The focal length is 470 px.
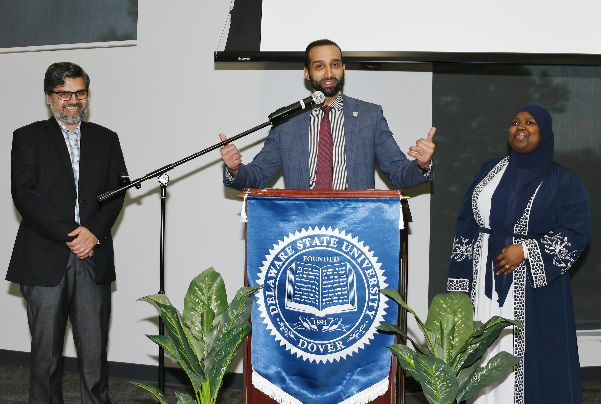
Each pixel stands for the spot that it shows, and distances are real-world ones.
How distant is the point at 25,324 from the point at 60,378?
1.43m

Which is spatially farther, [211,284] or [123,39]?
[123,39]

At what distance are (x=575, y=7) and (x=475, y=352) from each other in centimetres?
210

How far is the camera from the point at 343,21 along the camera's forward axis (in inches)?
112

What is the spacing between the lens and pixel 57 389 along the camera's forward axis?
2451mm

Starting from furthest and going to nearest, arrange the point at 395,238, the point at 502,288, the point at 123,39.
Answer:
the point at 123,39, the point at 502,288, the point at 395,238

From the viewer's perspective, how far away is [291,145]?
8.07ft

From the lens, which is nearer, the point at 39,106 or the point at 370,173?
the point at 370,173

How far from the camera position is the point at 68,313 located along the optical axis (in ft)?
8.29

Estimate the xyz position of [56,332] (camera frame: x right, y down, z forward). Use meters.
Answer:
(-1.27, 0.68, 2.44)

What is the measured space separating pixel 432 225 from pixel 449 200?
217 mm

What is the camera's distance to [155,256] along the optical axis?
351cm

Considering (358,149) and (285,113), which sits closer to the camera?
(285,113)

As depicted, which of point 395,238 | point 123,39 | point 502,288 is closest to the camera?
point 395,238

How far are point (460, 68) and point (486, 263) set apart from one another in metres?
1.52

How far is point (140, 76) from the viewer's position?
3496 mm

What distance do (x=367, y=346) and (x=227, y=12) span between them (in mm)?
2530

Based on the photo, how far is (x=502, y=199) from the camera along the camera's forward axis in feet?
8.10

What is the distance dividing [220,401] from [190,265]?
37.9 inches

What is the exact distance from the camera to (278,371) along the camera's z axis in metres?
1.91

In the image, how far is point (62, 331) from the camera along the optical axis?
247 centimetres

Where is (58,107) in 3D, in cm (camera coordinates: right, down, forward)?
(-131, -51, 254)

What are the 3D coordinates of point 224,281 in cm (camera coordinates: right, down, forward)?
(-56, 59, 348)
